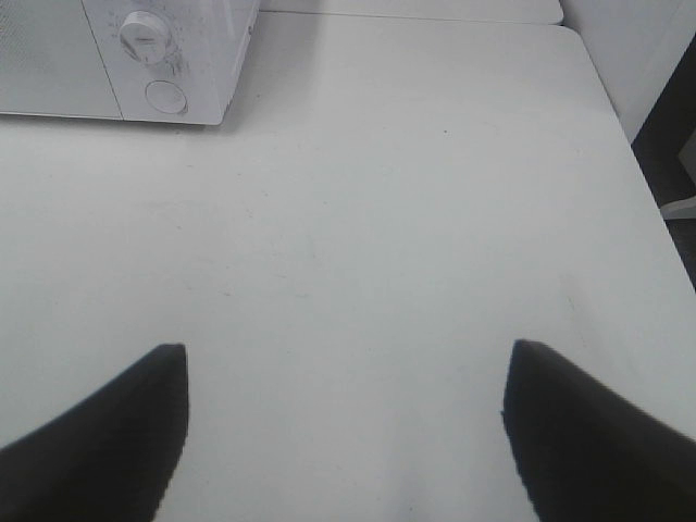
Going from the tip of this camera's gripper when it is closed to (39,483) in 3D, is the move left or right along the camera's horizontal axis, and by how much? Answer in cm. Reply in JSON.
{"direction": "left", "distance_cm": 3.8}

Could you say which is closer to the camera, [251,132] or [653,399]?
[653,399]

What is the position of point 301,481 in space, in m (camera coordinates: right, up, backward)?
(-0.028, -0.146, -0.330)

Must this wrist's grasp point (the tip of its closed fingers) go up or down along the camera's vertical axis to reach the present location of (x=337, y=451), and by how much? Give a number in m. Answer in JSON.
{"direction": "down", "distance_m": 0.101}

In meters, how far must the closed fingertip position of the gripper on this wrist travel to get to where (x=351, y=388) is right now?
0.256

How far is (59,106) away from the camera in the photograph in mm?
506

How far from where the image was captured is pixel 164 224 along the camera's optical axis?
0.457 metres

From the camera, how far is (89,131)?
530 millimetres

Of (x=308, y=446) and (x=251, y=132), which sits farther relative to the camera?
(x=251, y=132)

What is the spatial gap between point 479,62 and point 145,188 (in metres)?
0.397

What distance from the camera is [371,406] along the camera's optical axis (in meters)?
0.360

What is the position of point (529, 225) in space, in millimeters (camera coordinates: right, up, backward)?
(156, 12, -471)

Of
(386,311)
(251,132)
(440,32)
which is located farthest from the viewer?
(440,32)

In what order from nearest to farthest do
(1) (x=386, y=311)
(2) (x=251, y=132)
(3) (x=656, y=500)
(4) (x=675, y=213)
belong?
1. (3) (x=656, y=500)
2. (1) (x=386, y=311)
3. (2) (x=251, y=132)
4. (4) (x=675, y=213)

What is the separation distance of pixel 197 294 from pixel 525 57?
0.473 metres

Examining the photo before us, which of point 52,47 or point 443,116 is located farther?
point 443,116

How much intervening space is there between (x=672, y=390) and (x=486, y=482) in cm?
15.2

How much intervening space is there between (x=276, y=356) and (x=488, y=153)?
29.1 centimetres

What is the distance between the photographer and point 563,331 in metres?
0.404

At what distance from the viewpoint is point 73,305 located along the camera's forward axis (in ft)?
1.328

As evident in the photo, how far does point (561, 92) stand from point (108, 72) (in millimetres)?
460

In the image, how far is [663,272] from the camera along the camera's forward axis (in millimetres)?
445

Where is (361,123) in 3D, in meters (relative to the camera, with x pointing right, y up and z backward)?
(0.014, 0.119, -0.552)

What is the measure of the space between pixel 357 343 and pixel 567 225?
21.9 centimetres

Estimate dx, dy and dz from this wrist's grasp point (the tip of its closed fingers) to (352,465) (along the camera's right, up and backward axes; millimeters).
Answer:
(3, -108, -216)

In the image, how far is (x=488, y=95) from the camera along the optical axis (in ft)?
1.945

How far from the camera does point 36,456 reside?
7.4 centimetres
